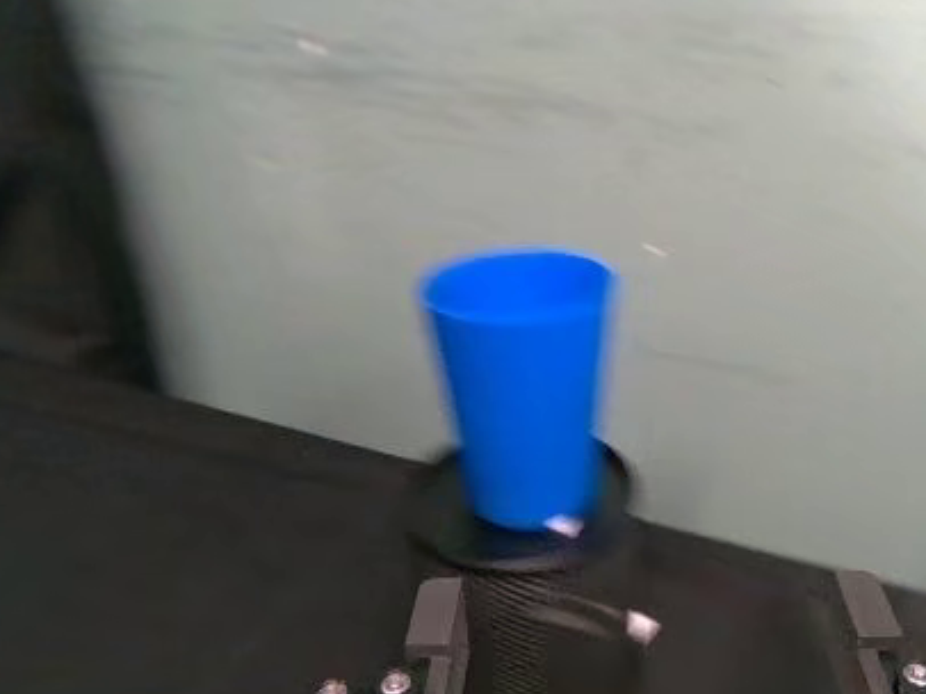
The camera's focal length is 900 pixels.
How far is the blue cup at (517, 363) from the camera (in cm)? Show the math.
Real size ≈ 9.6 cm
Endpoints: (517, 252), (517, 528)
Size in pixels = 528 − 252 = 276 px
Depth = focal length × real size ÷ size in pixels = 900 × 9.6 ÷ 276 = 31.3 cm
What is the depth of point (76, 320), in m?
0.797
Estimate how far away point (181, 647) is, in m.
0.388
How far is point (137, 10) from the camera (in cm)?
86.0
